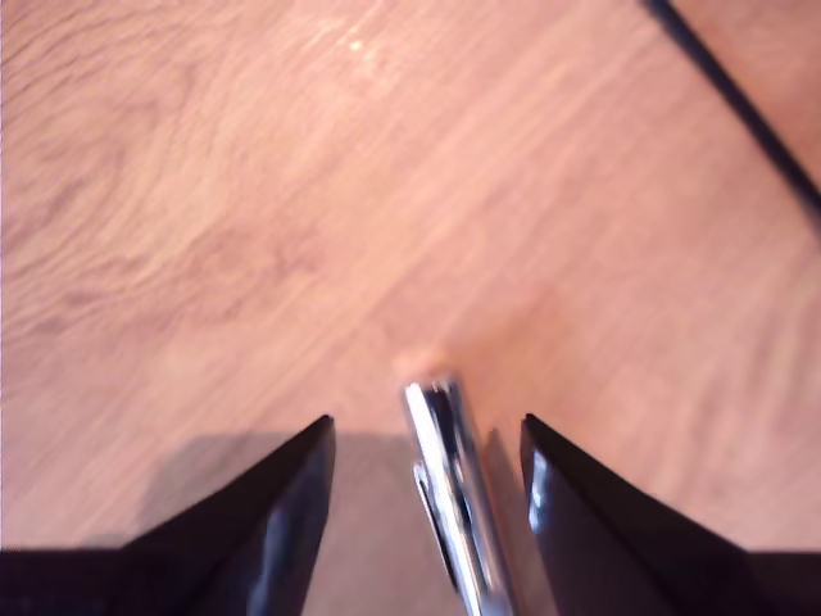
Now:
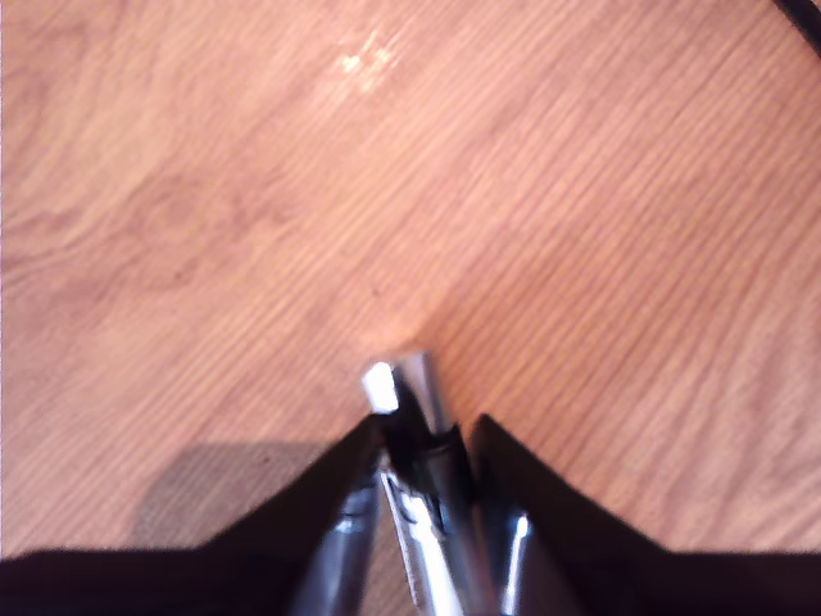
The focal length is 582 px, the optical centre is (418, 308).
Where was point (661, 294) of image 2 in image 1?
[620, 338]
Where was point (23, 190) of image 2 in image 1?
[101, 238]
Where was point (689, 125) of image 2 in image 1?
[649, 201]
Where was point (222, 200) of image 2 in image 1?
[266, 251]
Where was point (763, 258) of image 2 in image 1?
[705, 311]
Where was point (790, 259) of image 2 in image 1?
[727, 312]
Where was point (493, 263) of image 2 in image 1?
[485, 309]
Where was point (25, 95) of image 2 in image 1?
[105, 159]
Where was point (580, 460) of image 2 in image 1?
hidden
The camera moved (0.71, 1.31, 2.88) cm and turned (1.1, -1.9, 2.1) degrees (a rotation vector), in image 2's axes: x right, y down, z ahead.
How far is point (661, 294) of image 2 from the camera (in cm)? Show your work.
Same point in image 1: (620, 338)
Lens distortion: small
With the camera's turn undone = (620, 338) rotated by (-1.1, 1.9, -2.1) degrees = (643, 342)
Parallax in y = 342 - 294 = 48 px
Pixels from centre = 342 - 308 = 34 px
Depth = (focal length · move down - pixels from centre · move ahead) / parallax = (582 · 1.31 - 34 · 2.88) / 48 = (762.42 - 97.92) / 48 = 664.5 / 48 = 13.8 cm
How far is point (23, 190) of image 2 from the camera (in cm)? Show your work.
Same point in image 1: (101, 238)
Lens distortion: small
With the camera's turn undone = (101, 238) rotated by (-1.1, 1.9, -2.1) degrees = (124, 261)
Parallax in x = 124 - 23 = 101 px
Pixels from centre = 124 - 418 = -294 px
Depth = (focal length · move right - pixels from centre · move ahead) / parallax = (582 · 0.71 - (-294) · 2.88) / 101 = (413.22 - (-846.72)) / 101 = 1259.94 / 101 = 12.5 cm
